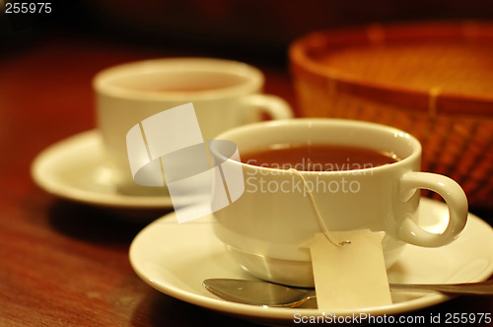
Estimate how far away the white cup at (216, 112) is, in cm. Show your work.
Edges: (96, 114), (292, 114)
Physical size ≈ 10.2 cm
Apparent size = 292 - 96 = 196 px
Focal length ≈ 1260 px
Distance from the camera = focal length * physical size / apparent size = 1260 * 10.2 / 196 = 65.6 cm
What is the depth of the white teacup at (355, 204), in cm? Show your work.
Edges: (212, 214), (468, 212)
Physical size ≈ 11.1 cm
Apparent size = sqrt((468 - 212)^2 + (214 - 212)^2) = 256 px
Distance from the camera = focal length * physical size / apparent size = 1260 * 11.1 / 256 = 54.6 cm
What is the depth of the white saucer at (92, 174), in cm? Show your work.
Edges: (30, 166), (171, 206)
Physical size ≈ 7.9 cm
Apparent size = sqrt((171 - 30)^2 + (206 - 166)^2) = 147 px
Distance from the camera = focal length * physical size / apparent size = 1260 * 7.9 / 147 = 67.7 cm
